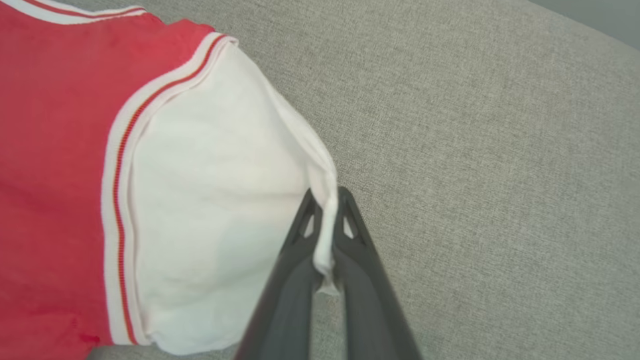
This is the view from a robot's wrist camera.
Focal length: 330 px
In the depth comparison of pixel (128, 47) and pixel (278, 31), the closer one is pixel (128, 47).
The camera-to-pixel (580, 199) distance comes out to eight inches.
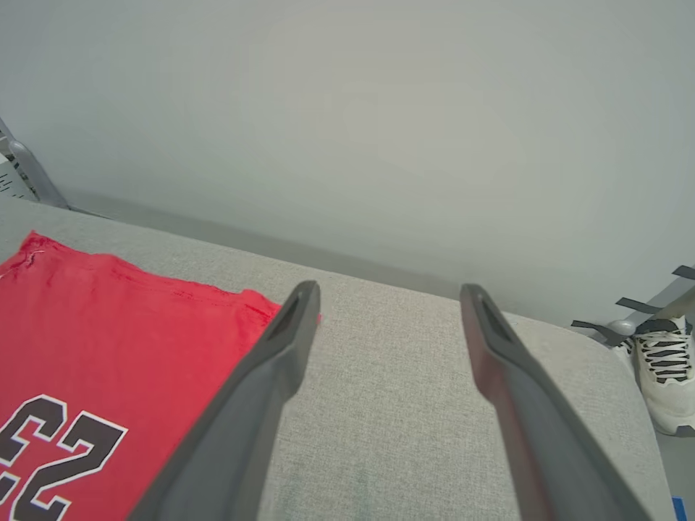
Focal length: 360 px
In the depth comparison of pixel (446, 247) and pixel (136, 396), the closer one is pixel (136, 396).
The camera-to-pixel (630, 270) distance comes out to eighteen inches.
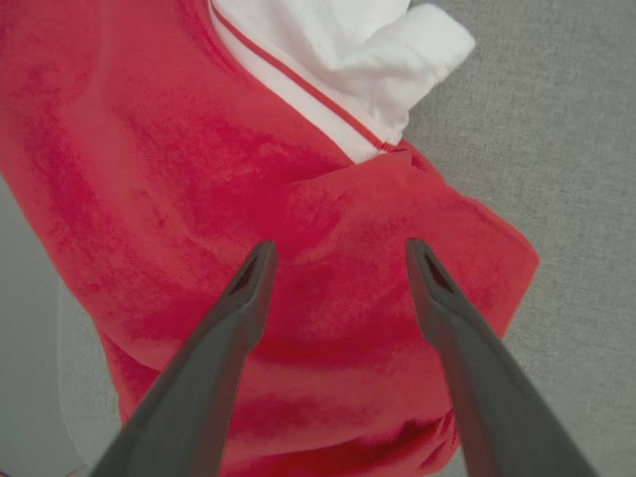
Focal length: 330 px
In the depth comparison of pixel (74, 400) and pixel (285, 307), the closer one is pixel (285, 307).
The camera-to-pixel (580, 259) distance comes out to six inches.
